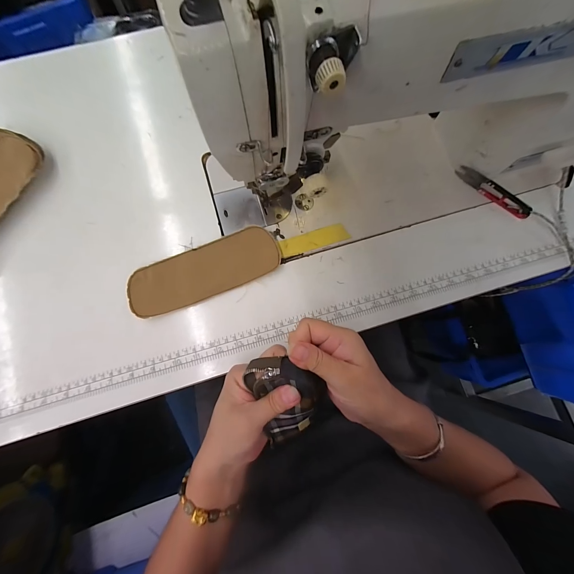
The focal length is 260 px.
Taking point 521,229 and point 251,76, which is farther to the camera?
point 521,229

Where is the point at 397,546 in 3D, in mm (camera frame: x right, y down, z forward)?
(84, 199, 198)

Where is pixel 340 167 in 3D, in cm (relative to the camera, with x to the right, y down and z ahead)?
(7.5, -16.5, 35.9)

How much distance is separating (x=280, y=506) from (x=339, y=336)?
18.5cm

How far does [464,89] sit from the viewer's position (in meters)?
0.19

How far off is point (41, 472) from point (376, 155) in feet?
3.34

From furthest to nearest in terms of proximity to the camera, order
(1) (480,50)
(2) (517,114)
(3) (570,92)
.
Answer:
(2) (517,114) > (3) (570,92) > (1) (480,50)

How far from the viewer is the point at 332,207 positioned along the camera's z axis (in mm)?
351

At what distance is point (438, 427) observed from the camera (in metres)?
0.26

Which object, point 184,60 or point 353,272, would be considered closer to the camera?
point 184,60

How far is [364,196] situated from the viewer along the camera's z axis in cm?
35.1

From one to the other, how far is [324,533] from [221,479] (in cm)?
10.5

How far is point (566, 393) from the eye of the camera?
485mm

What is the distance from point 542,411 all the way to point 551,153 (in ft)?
2.42

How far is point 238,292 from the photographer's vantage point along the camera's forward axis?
326 mm

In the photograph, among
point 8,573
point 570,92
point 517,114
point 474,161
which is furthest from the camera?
point 8,573

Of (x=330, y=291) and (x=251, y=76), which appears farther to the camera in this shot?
(x=330, y=291)

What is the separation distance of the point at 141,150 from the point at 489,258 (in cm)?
53.2

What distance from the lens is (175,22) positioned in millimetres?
130

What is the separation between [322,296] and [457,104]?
0.22 m

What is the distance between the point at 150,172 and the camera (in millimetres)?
407

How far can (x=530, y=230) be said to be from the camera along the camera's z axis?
1.113 ft

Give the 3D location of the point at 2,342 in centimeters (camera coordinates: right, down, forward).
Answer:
(-34.0, 6.6, 31.0)
